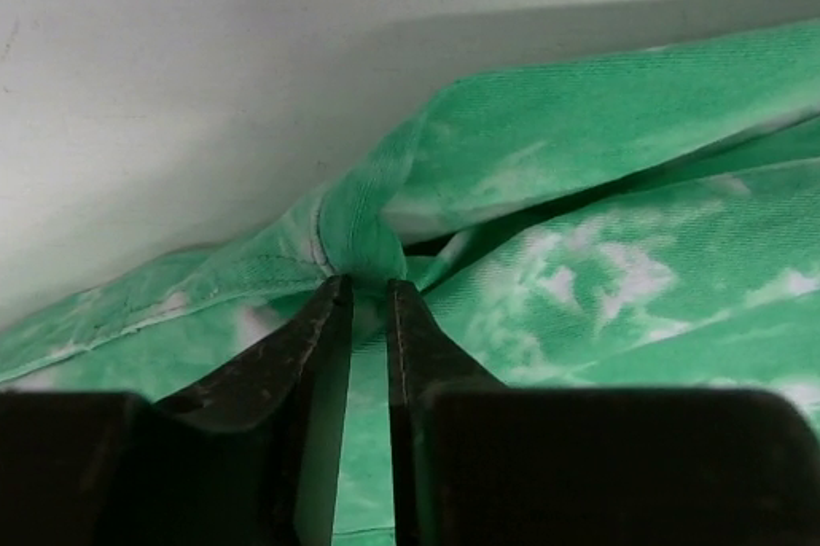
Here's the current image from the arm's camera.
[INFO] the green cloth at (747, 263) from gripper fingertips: 9.4 cm.
